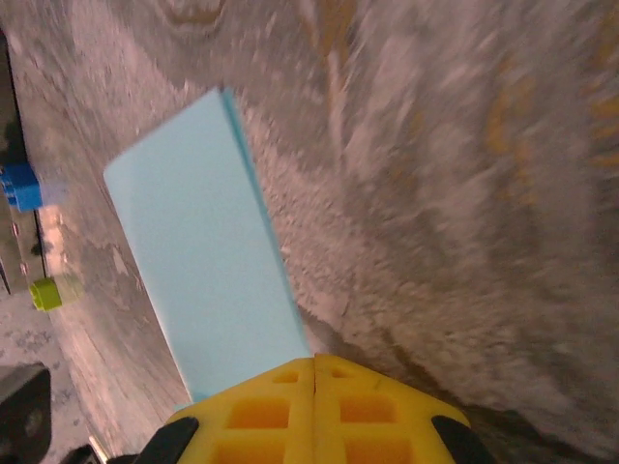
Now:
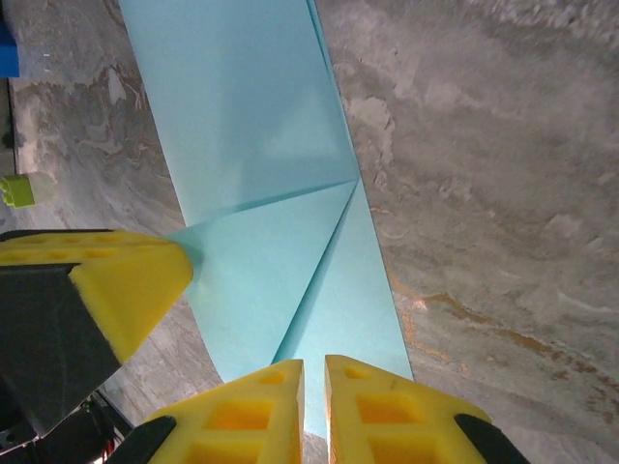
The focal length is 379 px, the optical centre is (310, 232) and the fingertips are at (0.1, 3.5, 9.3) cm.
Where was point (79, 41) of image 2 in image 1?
[87, 211]
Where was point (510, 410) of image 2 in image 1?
out of view
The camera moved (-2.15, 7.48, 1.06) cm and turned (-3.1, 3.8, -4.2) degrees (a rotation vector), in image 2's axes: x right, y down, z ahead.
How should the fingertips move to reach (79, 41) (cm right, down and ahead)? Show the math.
Match in image 1: (87, 211)
Lens distortion: small
Corrected for the turn = (87, 211) rotated by (3.1, -3.8, 4.2) degrees = (53, 171)
Shift in y = 171 − 41 = 130 px
Pixels from centre = 171 − 232 = -61 px
Depth = (focal length × move down − pixels from centre × move ahead) / shift = (379 × 7.48 − (-61) × 1.06) / 130 = (2834.92 − (-64.66)) / 130 = 2899.58 / 130 = 22.3 cm
Right of the camera ≈ -13.8 cm
Down from the camera ≈ -11.5 cm
Offset = (right, down, depth) − fingertips = (-13.8, -11.5, 22.3) − (0.1, 3.5, 9.3) = (-13.9, -15.0, 13.0) cm
Is that point where the fingertips would close? no
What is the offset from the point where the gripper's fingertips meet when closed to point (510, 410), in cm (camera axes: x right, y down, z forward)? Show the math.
Match in image 1: out of view, so can't triangulate
Estimated depth ≈ 9.1 cm
Right of the camera = (x − centre x) × depth / focal length = (510 − 310) × 9.1 / 379 = 4.8 cm
Down from the camera = (y − centre y) × depth / focal length = (410 − 232) × 9.1 / 379 = 4.3 cm
Offset = (right, down, depth) − fingertips = (4.8, 4.3, 9.1) − (0.1, 3.5, 9.3) = (4.7, 0.8, -0.2) cm
Is that point where the fingertips would close? maybe
